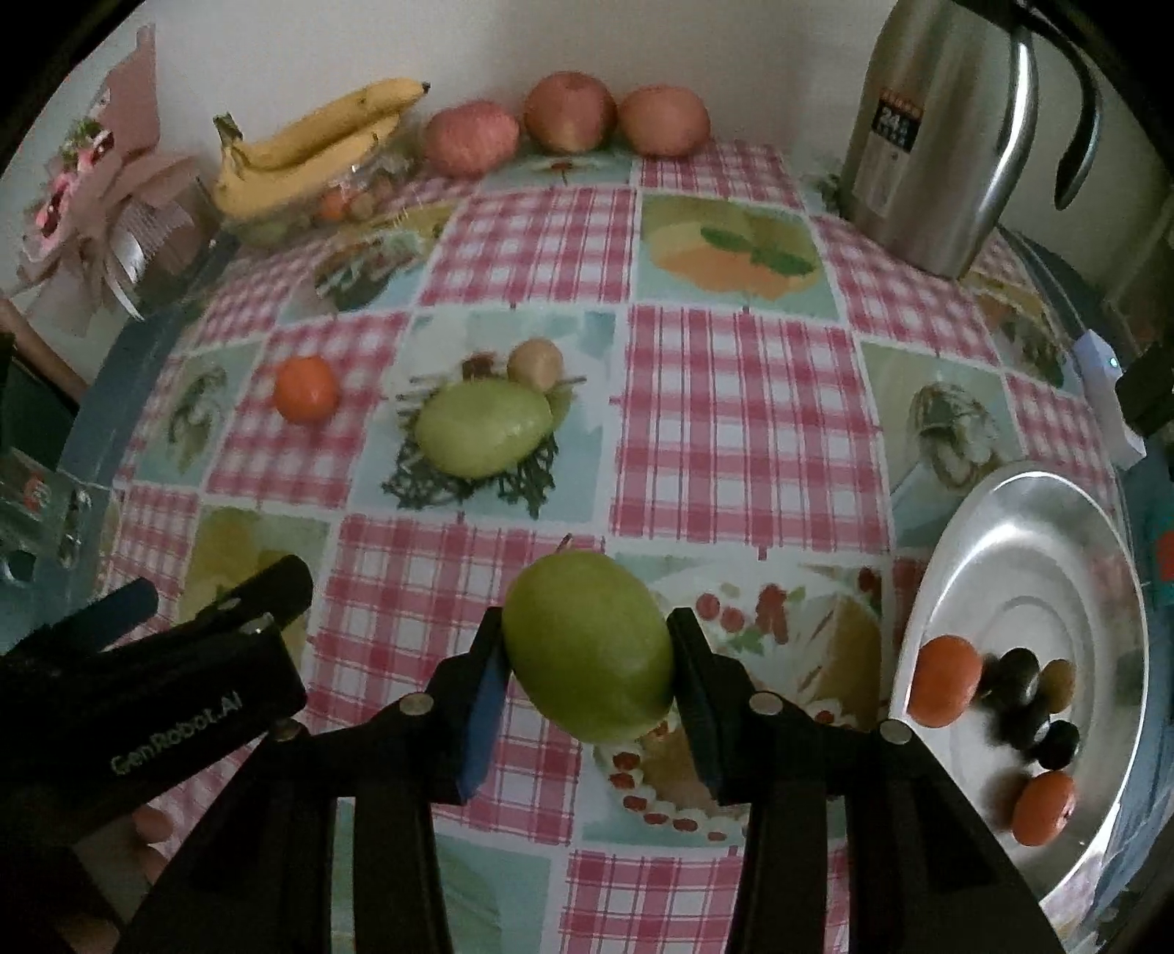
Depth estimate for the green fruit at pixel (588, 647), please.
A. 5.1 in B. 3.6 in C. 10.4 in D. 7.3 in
B.
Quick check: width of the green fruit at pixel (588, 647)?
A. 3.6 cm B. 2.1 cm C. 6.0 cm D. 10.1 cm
A.
